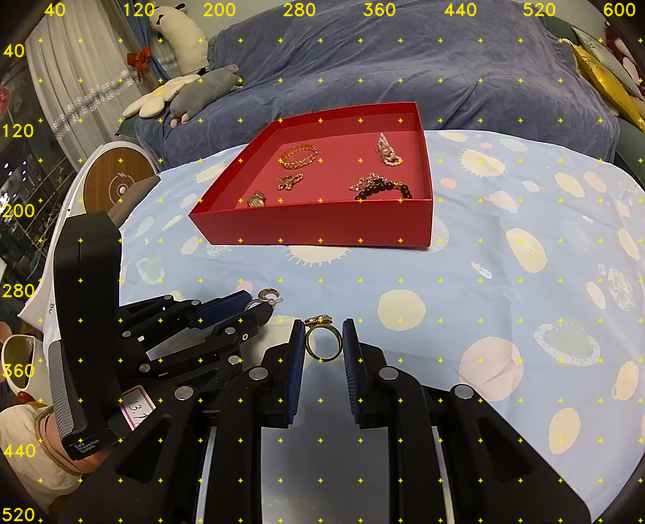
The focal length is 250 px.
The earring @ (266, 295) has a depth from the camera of 208 mm.
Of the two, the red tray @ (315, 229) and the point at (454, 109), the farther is the point at (454, 109).
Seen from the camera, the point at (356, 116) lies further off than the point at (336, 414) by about 196 mm.
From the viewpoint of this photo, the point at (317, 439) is 127 mm away.
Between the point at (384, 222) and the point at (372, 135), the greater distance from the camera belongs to the point at (372, 135).
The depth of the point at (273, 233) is 228 mm.
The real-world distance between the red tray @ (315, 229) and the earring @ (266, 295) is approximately 69 mm.
